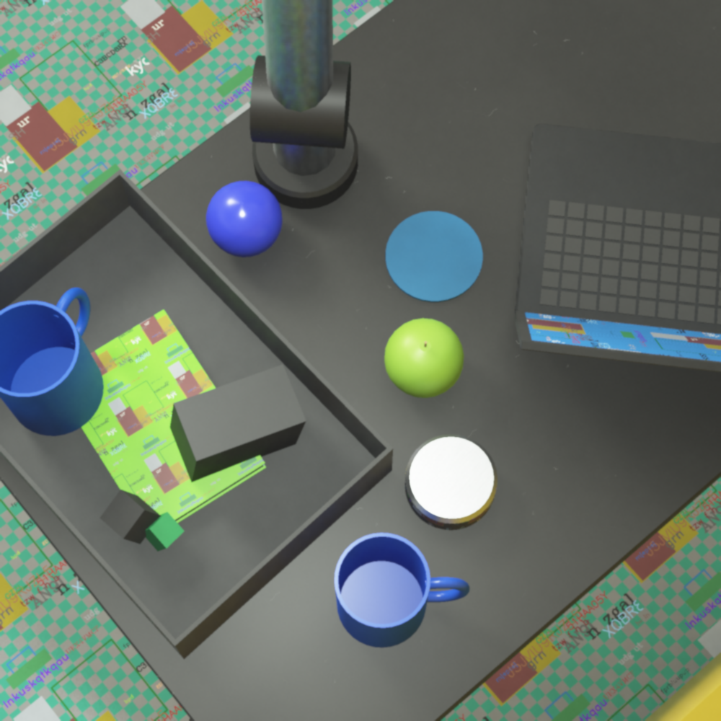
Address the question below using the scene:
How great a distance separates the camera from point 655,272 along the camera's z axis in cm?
161.1

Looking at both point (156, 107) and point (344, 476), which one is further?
point (156, 107)

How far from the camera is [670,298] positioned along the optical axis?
1602mm

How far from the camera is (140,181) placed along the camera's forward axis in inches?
92.51

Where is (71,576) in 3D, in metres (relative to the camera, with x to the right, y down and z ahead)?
(-0.379, 0.283, 2.165)

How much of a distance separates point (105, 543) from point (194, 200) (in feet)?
1.171

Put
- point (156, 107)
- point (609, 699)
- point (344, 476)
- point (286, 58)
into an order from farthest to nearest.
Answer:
point (156, 107), point (609, 699), point (344, 476), point (286, 58)

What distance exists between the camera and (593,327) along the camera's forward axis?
1535 millimetres

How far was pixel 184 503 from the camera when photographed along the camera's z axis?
153.2 centimetres

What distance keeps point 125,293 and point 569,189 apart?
1.476 feet

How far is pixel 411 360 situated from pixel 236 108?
96.0cm

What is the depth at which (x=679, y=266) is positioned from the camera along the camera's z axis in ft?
5.294

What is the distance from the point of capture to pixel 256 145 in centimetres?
163.3

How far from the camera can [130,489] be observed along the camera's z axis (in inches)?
60.49

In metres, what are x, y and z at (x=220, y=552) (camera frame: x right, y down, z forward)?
(-0.130, 0.178, 1.533)

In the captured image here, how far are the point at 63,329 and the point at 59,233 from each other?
107mm

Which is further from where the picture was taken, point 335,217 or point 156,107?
point 156,107
